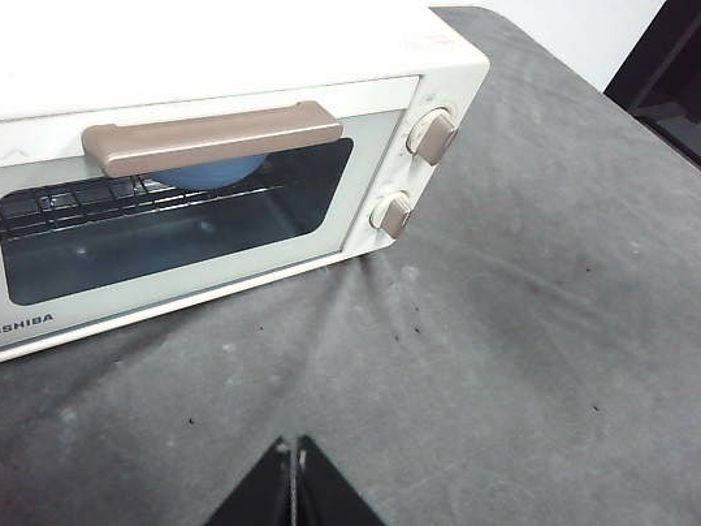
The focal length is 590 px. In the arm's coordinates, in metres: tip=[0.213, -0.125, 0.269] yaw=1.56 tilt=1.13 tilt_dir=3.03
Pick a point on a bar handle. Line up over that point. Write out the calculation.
Bar handle: pixel (124, 150)
Spot straight below the gripper: below the picture
Error right in the picture ≈ -0.069 m
Error up in the picture ≈ 0.164 m
Picture right, in the arm's axes = (cos(yaw), sin(yaw)) = (cos(1.56), sin(1.56)) = (0.011, 1.000)
Picture up, in the arm's axes = (-sin(yaw), cos(yaw)) = (-1.000, 0.011)
Move = error right × picture right + error up × picture up = -0.069 × (0.011, 1.000) + 0.164 × (-1.000, 0.011) = (-0.165, -0.067) m
Goal = tip + move = (0.213, -0.125) + (-0.165, -0.067) = (0.048, -0.192) m
Length of the move = √((-0.165)² + (-0.067)²) = 0.178 m
Lined up before moving (within 0.02 m)? 0.178 ≥ 0.02, so no
